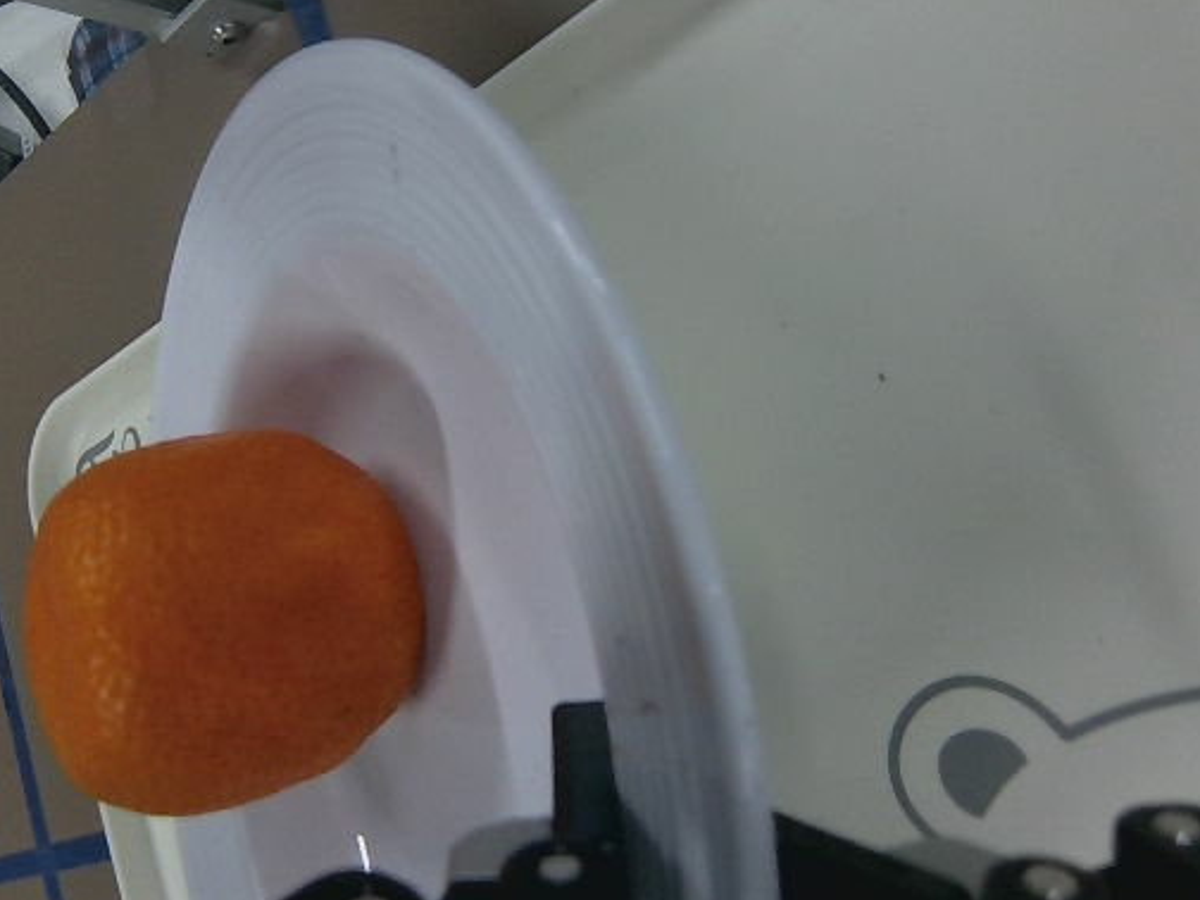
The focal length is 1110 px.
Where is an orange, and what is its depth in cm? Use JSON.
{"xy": [227, 610], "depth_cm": 19.5}
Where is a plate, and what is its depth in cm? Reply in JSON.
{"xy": [384, 291], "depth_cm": 18.5}
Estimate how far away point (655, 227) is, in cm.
24.4
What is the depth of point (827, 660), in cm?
22.2
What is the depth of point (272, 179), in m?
0.190
